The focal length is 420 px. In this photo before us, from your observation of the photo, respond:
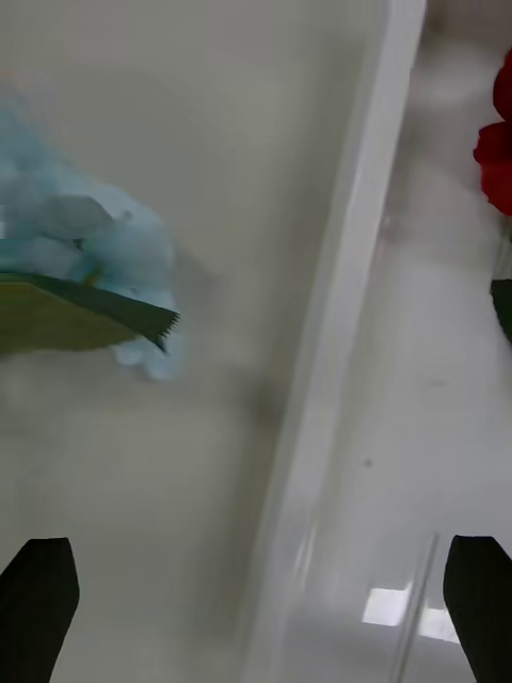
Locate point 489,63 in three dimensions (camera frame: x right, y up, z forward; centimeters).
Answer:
(9.8, 11.5, 17.1)

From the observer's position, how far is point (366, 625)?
7.26 inches

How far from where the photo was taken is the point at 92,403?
191mm

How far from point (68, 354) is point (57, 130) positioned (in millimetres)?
100

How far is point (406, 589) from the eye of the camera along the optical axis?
183 millimetres

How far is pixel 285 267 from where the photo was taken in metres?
0.182

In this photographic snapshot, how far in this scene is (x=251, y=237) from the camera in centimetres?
18.2

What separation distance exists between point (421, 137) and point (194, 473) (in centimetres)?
17.5

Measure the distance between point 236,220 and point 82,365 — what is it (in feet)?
0.312

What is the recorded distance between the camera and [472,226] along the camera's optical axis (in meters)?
0.174

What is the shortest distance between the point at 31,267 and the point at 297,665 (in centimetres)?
21.7

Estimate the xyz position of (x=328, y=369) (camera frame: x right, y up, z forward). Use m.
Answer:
(0.032, -0.011, 0.175)

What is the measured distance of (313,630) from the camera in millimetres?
186

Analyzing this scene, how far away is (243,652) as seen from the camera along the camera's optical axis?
0.633 feet

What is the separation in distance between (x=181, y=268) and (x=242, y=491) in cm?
10.4

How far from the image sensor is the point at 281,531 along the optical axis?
180mm

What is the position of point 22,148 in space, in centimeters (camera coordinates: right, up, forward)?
(-10.2, 8.7, 18.6)

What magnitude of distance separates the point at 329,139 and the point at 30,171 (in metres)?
0.132
